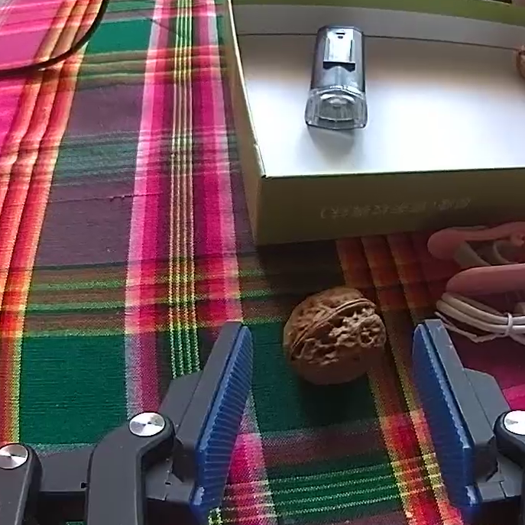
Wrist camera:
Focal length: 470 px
- the walnut at (332,333) span across: 2.9 cm
- distance from camera to the pink clip at (520,254): 17.1 cm
- estimated depth of the walnut at (332,333): 12.8 cm
- the pink clip at (520,254) / the walnut at (332,333) distance: 8.6 cm
